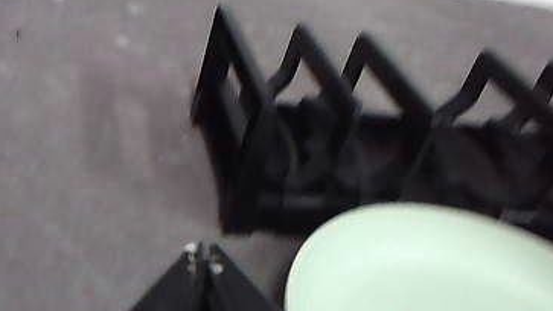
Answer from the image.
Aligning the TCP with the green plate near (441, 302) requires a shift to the right.
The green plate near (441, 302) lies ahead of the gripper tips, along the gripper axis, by 18 cm.
